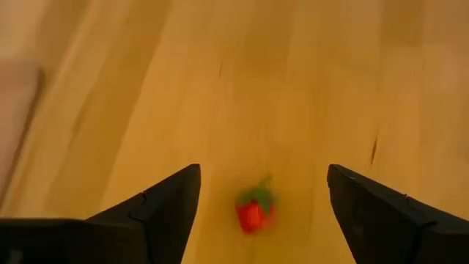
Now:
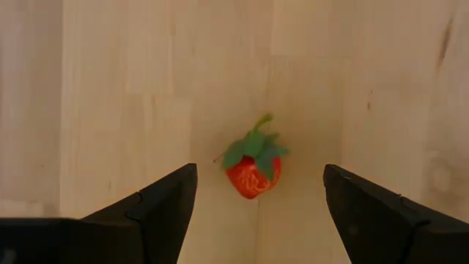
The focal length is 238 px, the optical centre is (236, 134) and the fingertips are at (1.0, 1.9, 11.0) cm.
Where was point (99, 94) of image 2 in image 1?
[151, 144]
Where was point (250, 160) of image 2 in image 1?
[255, 202]
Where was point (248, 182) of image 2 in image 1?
[252, 218]
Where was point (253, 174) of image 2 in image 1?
[256, 212]
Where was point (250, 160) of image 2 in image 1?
[255, 203]
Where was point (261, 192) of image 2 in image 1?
[260, 228]
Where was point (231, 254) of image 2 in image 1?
out of view
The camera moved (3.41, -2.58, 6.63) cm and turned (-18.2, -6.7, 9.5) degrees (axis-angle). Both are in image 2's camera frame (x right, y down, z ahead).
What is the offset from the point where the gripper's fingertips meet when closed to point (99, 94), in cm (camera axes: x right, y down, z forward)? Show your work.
In image 1: (151, 144)
Lens distortion: small
Without the rotation = (151, 144) rotated by (18.2, 6.7, -9.5) degrees = (176, 80)
Shift in x = 176 - 99 = 77 px
Pixels from centre = 176 - 236 = -60 px
Depth = (focal length * move right - pixels from centre * move ahead) / shift = (238 * 3.41 - (-60) * 6.63) / 77 = (811.58 - (-397.8)) / 77 = 1209.38 / 77 = 15.7 cm
Right of the camera = (x - centre x) * depth / focal length = (99 - 236) * 15.7 / 238 = -9.0 cm
Down from the camera = (y - centre y) * depth / focal length = (94 - 134) * 15.7 / 238 = -2.6 cm
Offset = (right, down, depth) - fingertips = (-9.0, -2.6, 15.7) - (1.0, 1.9, 11.0) = (-10.0, -4.5, 4.7) cm
Is that point where the fingertips would close? no
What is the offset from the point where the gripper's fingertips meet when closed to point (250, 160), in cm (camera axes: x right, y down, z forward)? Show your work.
In image 1: (255, 202)
Lens distortion: small
Without the rotation = (255, 202) rotated by (18.2, 6.7, -9.5) degrees = (287, 119)
Shift in y = 119 - 160 = -41 px
Pixels from centre = 119 - 134 = -15 px
Depth = (focal length * move down - pixels from centre * move ahead) / shift = (238 * (-2.58) - (-15) * 6.63) / (-41) = (-614.04 - (-99.45)) / (-41) = -514.59 / (-41) = 12.6 cm
Right of the camera = (x - centre x) * depth / focal length = (250 - 236) * 12.6 / 238 = 0.7 cm
Down from the camera = (y - centre y) * depth / focal length = (160 - 134) * 12.6 / 238 = 1.4 cm
Offset = (right, down, depth) - fingertips = (0.7, 1.4, 12.6) - (1.0, 1.9, 11.0) = (-0.3, -0.5, 1.6) cm
Is that point where the fingertips would close? no
